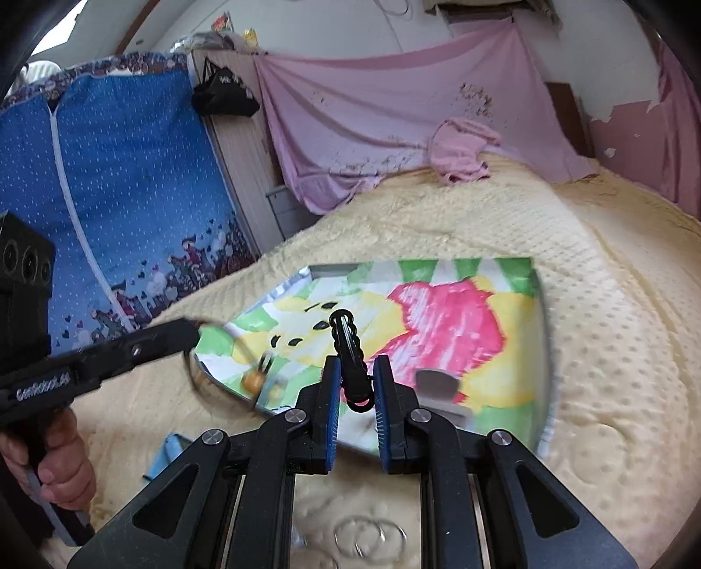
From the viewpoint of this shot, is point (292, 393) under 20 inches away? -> Yes
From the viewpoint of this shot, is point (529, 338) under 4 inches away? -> No
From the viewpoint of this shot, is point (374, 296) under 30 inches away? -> Yes
